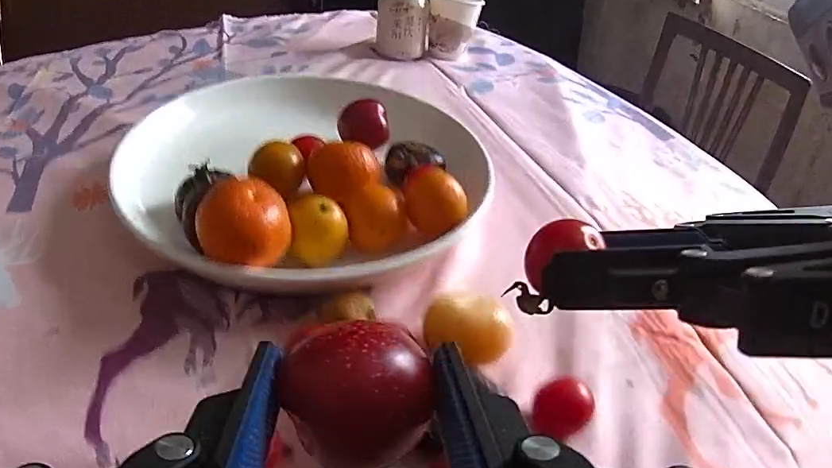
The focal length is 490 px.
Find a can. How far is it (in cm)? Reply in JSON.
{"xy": [400, 8], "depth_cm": 55.6}
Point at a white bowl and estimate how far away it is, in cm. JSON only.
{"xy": [223, 122], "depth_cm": 38.4}
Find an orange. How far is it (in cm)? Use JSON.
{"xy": [241, 219], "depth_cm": 22.1}
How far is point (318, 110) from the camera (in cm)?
41.5
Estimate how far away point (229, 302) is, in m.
0.255
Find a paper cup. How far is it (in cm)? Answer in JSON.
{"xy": [452, 11], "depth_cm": 56.3}
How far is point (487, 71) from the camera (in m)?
0.570
